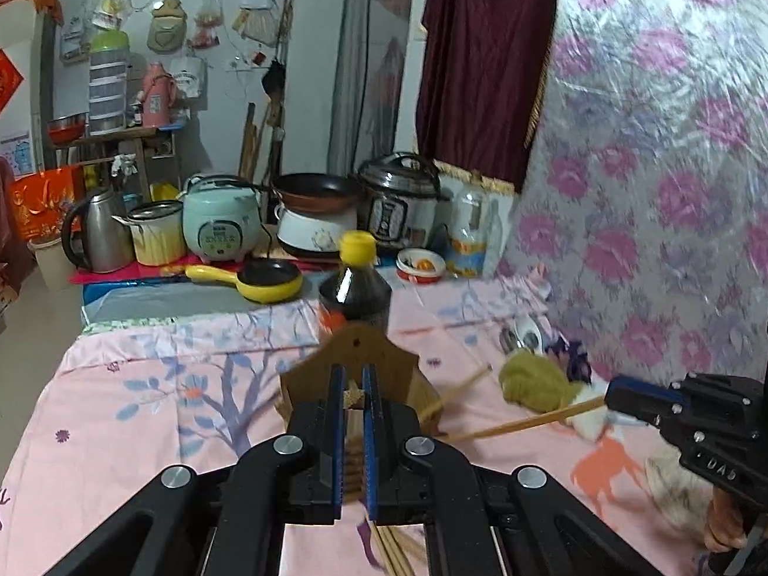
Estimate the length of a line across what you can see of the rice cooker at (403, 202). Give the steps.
Physical size ≈ 21.9 cm
Edge pixels: (362, 203), (437, 202)
Apparent size = sqrt((437 - 362)^2 + (203 - 202)^2) = 75 px
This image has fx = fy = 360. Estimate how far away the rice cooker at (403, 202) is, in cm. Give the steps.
Distance from the camera = focal length * physical size / apparent size = 360 * 21.9 / 75 = 105.1 cm
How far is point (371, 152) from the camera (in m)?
2.326
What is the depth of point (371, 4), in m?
1.830
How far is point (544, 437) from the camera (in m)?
0.427
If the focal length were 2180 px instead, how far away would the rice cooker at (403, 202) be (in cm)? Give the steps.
Distance from the camera = focal length * physical size / apparent size = 2180 * 21.9 / 75 = 636.6 cm
